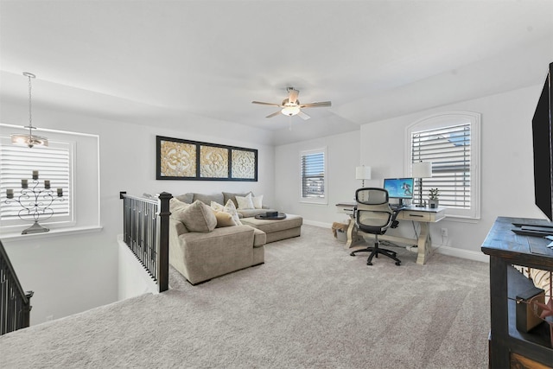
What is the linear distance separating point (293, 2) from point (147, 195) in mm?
3449

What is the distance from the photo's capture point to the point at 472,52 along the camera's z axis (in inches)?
98.3

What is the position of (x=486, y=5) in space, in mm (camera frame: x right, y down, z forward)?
(1704, -1455, 1823)

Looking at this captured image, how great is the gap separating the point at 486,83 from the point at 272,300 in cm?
383

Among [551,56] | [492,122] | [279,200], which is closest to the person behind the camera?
[551,56]

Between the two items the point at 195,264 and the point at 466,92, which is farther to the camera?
the point at 466,92

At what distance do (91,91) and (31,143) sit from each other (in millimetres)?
1079

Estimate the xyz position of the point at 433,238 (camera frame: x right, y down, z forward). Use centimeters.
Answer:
(260, 89, 372)

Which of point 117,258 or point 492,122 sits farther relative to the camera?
point 117,258

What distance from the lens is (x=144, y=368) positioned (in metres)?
1.37

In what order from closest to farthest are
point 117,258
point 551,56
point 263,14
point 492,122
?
1. point 263,14
2. point 551,56
3. point 492,122
4. point 117,258

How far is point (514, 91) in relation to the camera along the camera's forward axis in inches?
118

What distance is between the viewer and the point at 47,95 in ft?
10.9

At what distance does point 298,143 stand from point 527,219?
5.19 m

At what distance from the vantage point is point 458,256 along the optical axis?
11.3 feet

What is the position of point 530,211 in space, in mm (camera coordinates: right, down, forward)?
(3293, 347, 2900)

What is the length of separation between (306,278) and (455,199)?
8.95 feet

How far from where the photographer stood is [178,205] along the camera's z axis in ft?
10.6

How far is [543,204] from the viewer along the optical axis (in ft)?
4.87

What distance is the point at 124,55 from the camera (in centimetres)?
252

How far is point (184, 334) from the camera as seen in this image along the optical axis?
1689 mm

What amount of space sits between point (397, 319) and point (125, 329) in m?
2.18

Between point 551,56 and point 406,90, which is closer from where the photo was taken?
point 551,56
